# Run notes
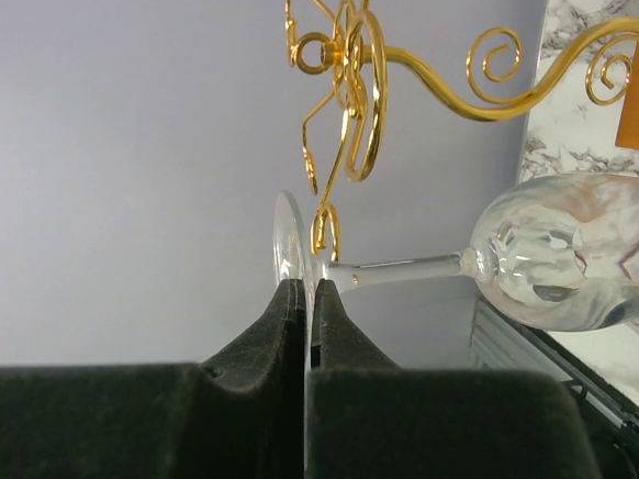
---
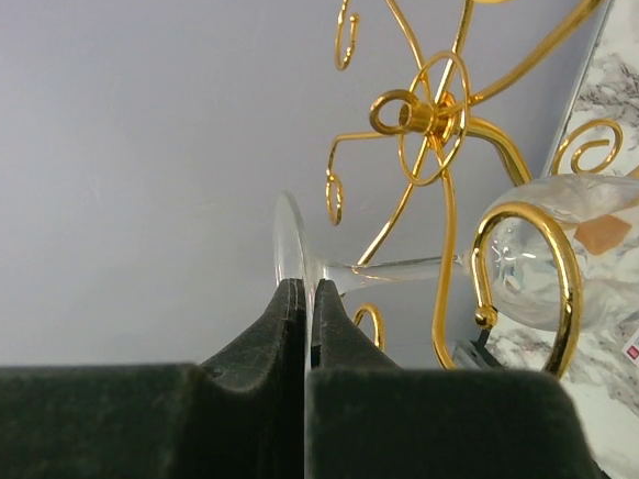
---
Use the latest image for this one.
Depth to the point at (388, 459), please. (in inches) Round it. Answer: About 1 inch.
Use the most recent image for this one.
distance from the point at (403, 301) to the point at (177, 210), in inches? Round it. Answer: About 13 inches.
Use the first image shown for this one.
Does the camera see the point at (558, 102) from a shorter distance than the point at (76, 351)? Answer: Yes.
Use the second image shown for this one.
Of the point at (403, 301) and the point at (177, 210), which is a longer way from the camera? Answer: The point at (403, 301).
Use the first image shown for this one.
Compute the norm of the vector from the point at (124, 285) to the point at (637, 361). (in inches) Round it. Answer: About 24 inches.
